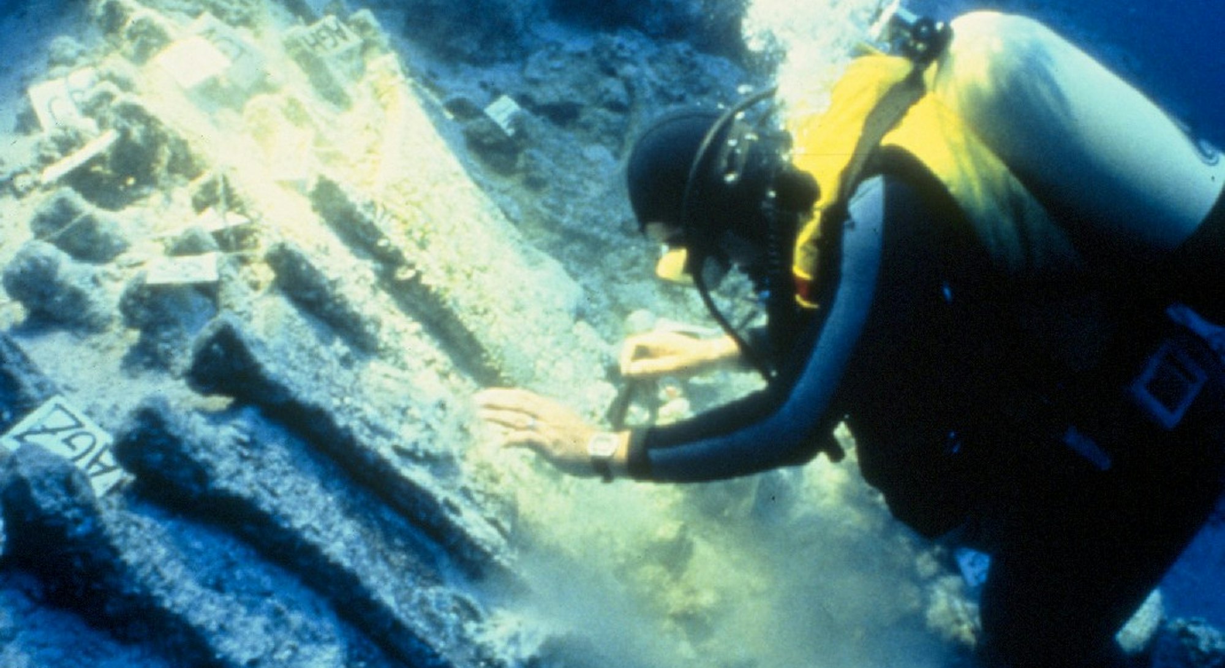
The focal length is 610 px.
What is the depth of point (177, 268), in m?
2.91
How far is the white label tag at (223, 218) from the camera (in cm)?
329.7
